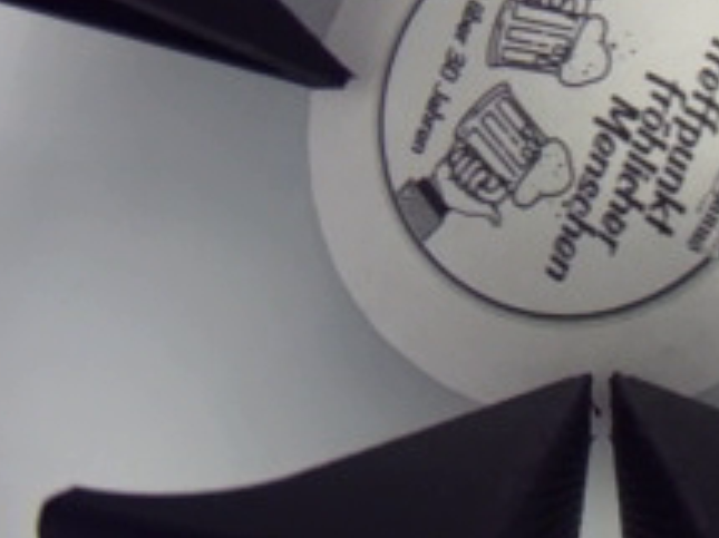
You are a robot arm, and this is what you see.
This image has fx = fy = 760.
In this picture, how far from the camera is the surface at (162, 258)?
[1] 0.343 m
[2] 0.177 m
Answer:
2
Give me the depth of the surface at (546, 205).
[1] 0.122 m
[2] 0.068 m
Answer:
1
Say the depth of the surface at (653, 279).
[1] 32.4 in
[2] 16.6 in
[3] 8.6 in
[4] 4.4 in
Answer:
4
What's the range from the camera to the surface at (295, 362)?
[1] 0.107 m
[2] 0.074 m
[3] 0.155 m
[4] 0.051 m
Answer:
3
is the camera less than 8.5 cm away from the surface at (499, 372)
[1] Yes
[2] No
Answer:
2
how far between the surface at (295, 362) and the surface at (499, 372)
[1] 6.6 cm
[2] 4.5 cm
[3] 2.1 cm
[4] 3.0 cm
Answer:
2
